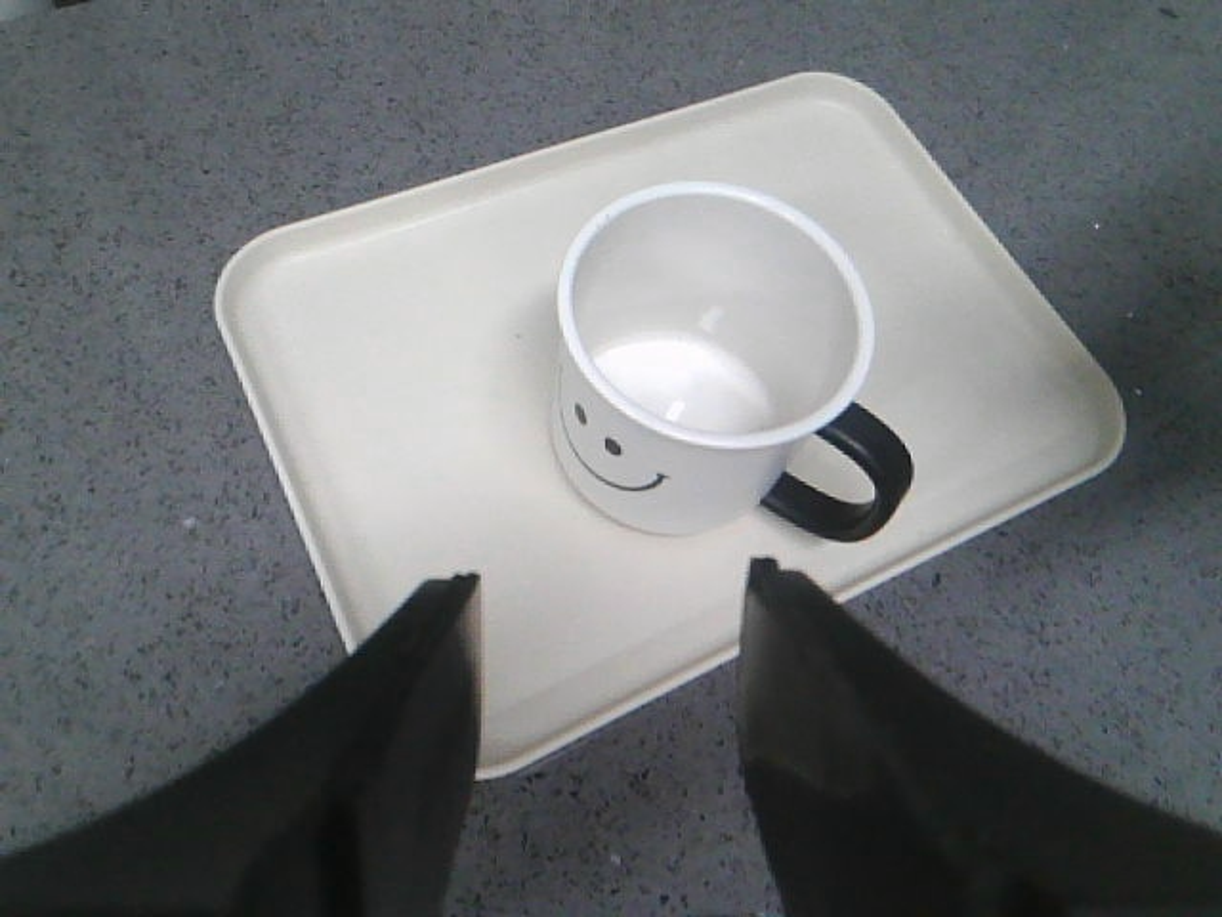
For a 4.8 centimeters opening, is the mug narrow enough? Write 1 for yes and 0 for no.
0
distance from camera to the glossy black C-shaped handle, in cm?
About 27.3 centimeters.
